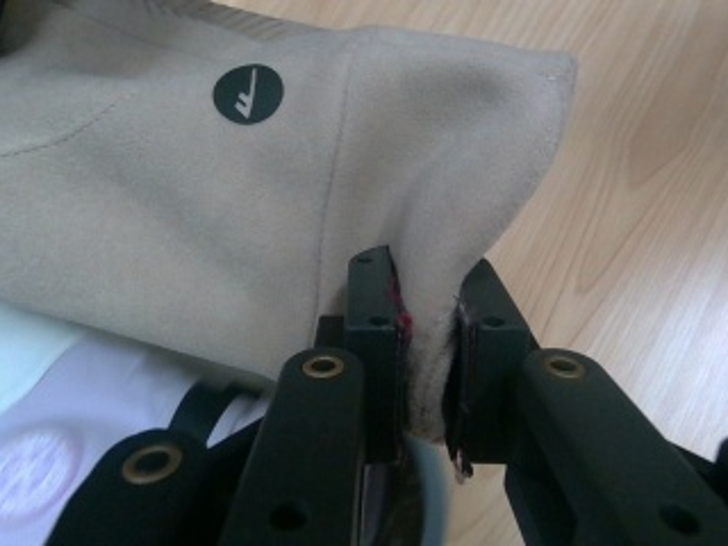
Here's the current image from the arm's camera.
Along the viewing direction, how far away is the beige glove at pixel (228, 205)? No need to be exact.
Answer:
approximately 12 centimeters
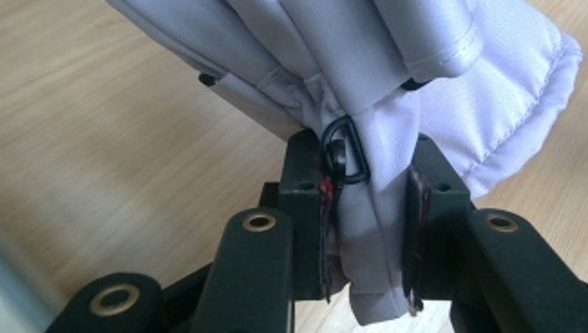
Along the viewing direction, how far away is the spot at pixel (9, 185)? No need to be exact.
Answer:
approximately 21 centimeters
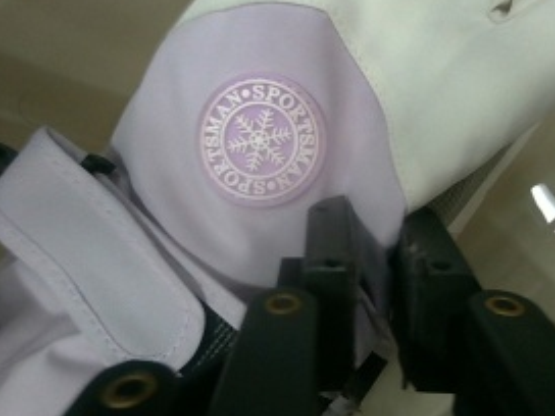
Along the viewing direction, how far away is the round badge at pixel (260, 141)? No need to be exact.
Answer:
approximately 8 centimeters
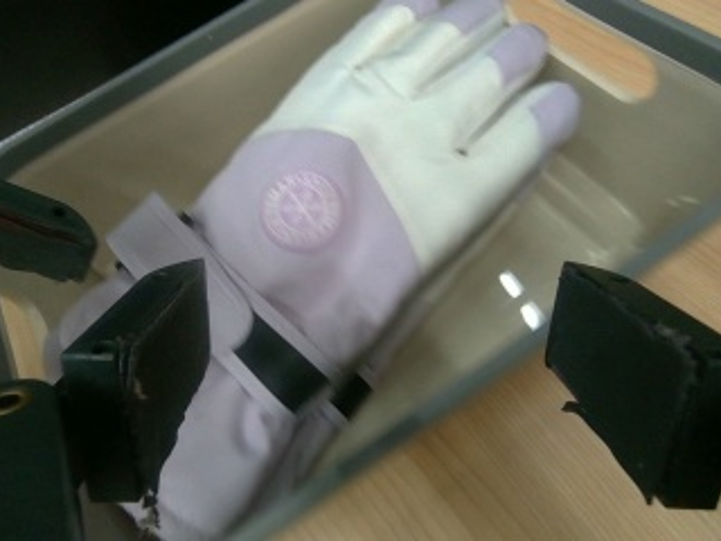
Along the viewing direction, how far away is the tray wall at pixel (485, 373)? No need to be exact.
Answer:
approximately 13 centimeters
